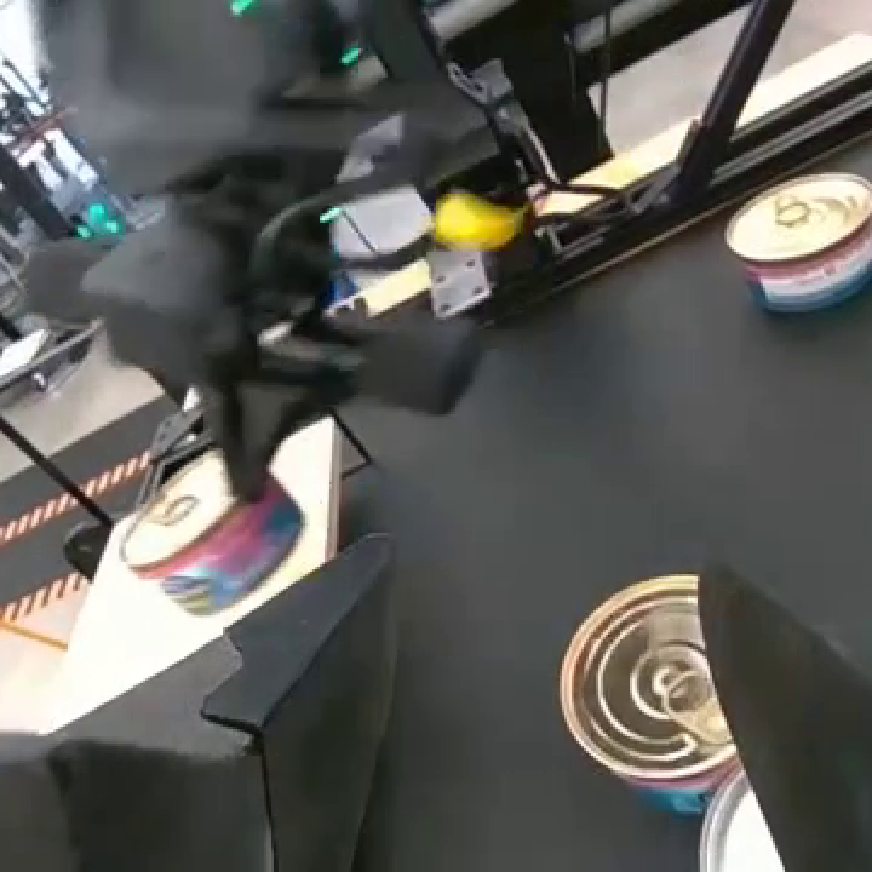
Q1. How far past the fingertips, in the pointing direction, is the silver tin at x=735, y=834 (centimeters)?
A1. about 10.5 centimeters

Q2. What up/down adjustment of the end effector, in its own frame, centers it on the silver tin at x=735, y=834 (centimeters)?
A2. down 15.7 centimeters

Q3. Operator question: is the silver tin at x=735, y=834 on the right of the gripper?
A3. yes

